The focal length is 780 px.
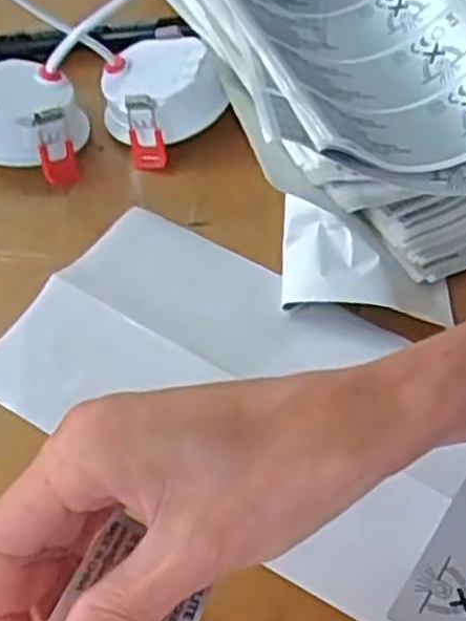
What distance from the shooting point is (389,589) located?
0.287 meters

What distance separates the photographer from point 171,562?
8.01 inches

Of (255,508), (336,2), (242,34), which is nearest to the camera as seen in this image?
(255,508)

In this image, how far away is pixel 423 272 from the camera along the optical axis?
377 mm

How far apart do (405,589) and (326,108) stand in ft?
0.710

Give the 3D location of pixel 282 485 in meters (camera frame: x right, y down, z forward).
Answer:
(0.014, 0.047, 0.204)

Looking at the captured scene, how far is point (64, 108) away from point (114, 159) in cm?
3.5

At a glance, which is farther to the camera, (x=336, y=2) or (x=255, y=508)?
(x=336, y=2)

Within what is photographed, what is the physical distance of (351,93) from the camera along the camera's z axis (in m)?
0.397

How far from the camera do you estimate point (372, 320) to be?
366 millimetres

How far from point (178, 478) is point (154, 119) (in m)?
0.267

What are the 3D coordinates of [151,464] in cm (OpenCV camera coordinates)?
(-2.1, 4.1, 20.7)

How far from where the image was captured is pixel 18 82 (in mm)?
443

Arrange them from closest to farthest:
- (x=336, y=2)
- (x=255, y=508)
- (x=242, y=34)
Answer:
(x=255, y=508)
(x=242, y=34)
(x=336, y=2)

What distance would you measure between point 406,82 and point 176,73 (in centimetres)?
12.1

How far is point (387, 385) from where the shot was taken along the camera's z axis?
0.729 ft

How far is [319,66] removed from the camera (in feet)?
1.343

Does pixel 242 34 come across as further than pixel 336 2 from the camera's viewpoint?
No

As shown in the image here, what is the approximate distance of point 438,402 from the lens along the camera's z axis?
0.216 m

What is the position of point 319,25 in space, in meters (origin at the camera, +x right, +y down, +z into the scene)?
(0.049, -0.154, 0.441)

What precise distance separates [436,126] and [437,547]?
0.681 feet

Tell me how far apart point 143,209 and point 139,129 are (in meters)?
0.048
